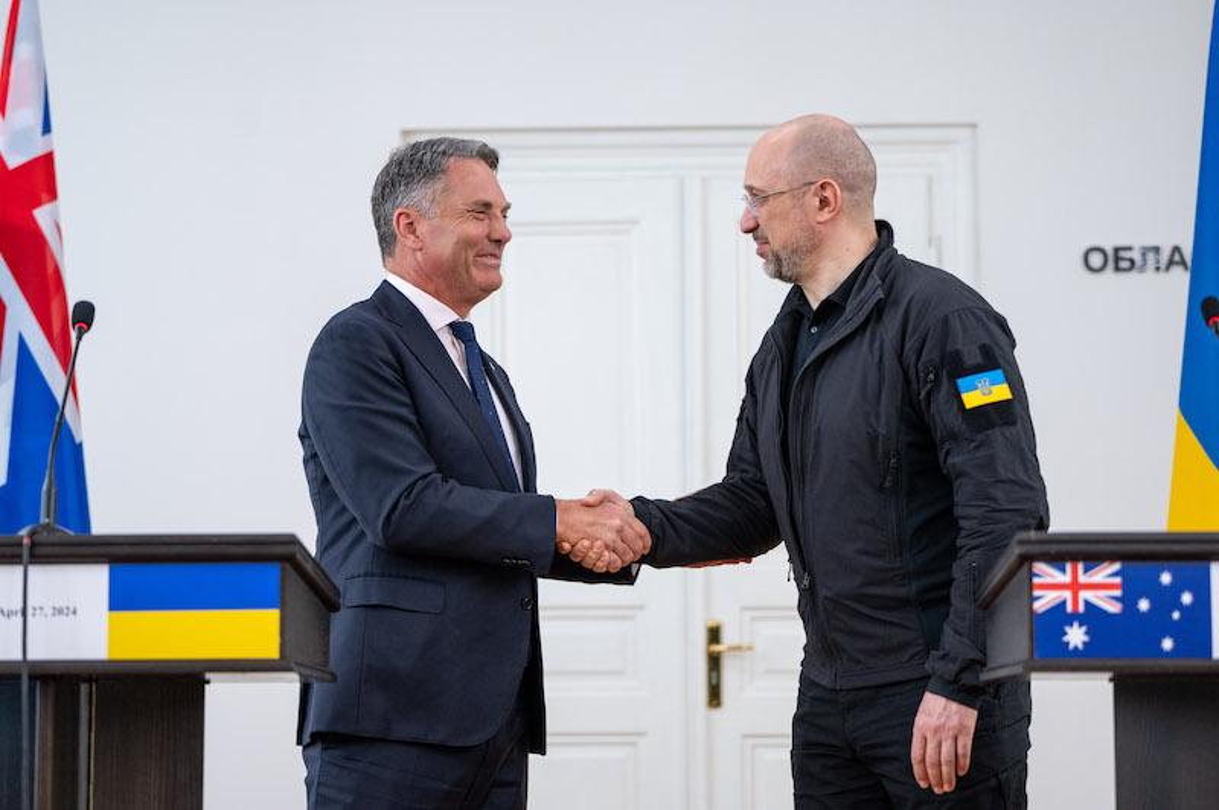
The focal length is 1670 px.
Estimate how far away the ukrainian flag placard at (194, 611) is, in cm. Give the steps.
Edges: (109, 611), (280, 611)
Real size ≈ 21.5 cm
Size in pixels = 280 - 109 = 171 px
Depth = focal length · real size / size in pixels = 1670 · 21.5 / 171 = 210.0 cm
